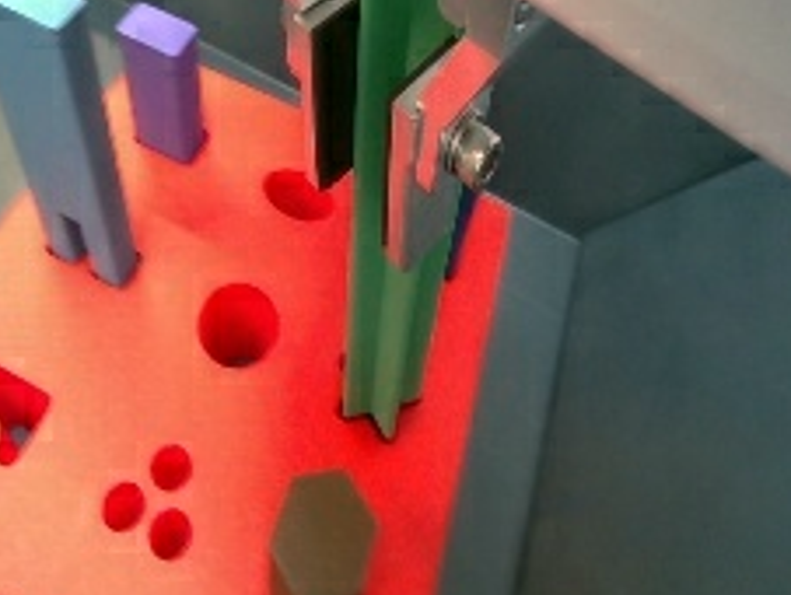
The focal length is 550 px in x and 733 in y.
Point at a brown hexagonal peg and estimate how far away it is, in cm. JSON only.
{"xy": [320, 544], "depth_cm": 16.0}
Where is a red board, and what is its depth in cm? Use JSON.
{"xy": [148, 568], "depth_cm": 19.9}
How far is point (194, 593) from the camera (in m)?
0.20
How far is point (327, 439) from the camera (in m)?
0.23
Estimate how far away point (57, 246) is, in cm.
24.9
